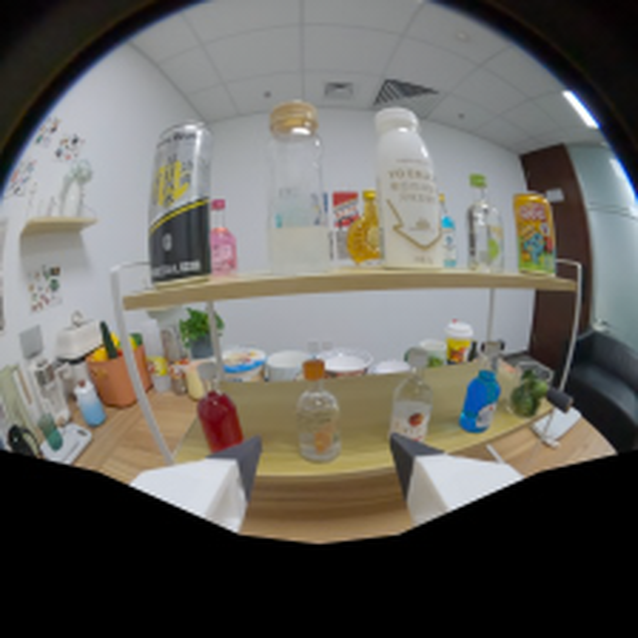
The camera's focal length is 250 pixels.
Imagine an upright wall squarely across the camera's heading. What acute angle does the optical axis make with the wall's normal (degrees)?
13
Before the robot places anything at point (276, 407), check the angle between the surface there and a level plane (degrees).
1
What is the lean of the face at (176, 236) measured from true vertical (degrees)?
2
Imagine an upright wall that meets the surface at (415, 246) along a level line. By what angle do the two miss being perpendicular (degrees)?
89
